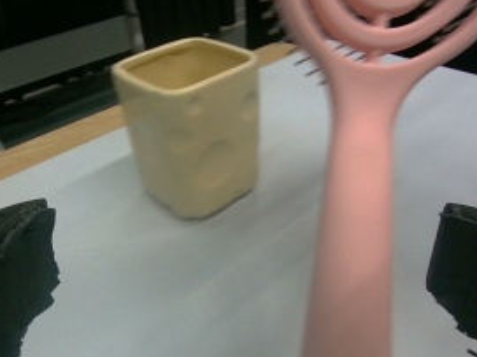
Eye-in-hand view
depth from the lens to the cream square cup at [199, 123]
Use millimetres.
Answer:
Roughly 244 millimetres
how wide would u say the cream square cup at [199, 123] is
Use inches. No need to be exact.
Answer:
Roughly 4 inches
